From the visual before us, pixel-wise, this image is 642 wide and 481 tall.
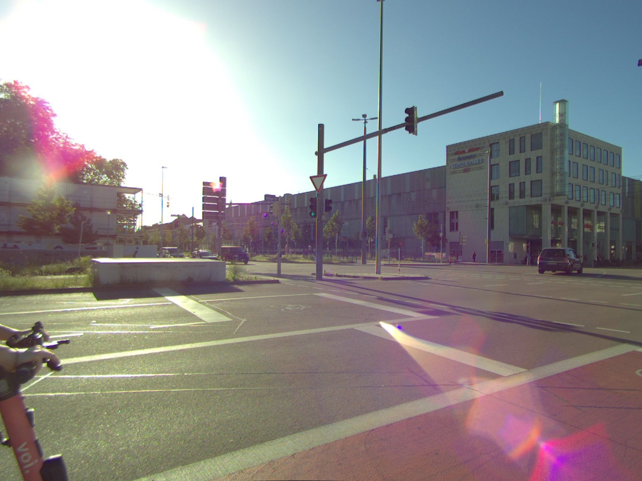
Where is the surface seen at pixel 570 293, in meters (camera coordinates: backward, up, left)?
(-13.00, -1.61, -7.91)

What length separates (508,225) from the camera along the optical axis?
66.2 m

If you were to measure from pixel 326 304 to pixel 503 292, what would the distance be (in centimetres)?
651

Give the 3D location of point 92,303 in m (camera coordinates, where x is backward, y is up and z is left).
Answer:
(-8.34, -1.32, 4.98)

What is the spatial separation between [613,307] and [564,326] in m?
3.88

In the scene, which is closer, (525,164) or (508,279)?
(508,279)

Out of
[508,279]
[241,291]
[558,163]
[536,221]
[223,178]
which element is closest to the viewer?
[241,291]

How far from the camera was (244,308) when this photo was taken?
839cm

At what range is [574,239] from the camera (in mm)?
67897

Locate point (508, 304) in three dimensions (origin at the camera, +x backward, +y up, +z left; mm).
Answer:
(-10139, -1551, -4691)

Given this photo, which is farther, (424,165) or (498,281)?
(424,165)

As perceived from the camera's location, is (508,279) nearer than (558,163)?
Yes

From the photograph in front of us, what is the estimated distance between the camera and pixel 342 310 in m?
8.39

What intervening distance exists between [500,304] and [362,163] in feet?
106

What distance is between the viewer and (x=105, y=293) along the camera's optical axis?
9.95 m

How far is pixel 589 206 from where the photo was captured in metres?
70.6

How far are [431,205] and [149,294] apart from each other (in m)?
73.0

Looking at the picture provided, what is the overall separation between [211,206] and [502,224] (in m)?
51.9

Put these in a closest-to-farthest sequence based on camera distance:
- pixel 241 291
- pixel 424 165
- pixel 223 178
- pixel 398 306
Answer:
pixel 398 306
pixel 241 291
pixel 223 178
pixel 424 165

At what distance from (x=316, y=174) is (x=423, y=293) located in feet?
22.9

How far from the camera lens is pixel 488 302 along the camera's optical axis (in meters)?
10.3

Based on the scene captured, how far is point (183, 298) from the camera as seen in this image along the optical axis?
942 centimetres

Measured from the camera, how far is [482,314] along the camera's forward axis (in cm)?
849
